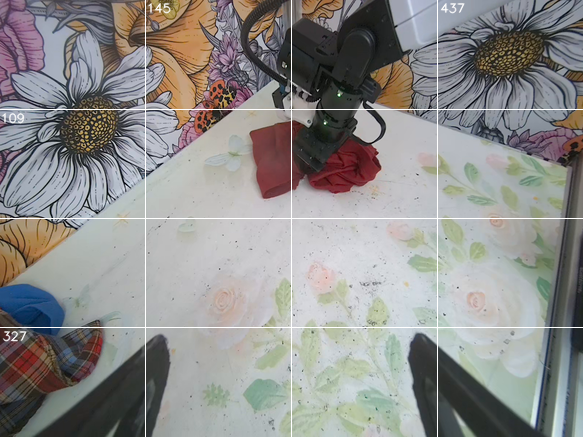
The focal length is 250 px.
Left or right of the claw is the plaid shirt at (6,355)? left
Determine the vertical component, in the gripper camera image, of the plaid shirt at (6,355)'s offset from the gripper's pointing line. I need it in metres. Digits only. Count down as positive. 0.194
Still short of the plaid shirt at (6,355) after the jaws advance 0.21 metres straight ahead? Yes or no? no
